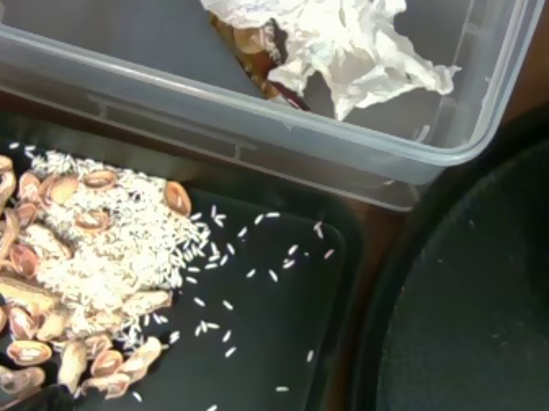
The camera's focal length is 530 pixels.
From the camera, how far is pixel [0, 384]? 12.0in.
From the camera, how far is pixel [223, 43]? 12.7in.
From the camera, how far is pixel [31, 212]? 12.6in.
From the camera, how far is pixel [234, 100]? 8.3in.
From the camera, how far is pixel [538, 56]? 11.7in.
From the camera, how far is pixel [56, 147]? 12.9in.
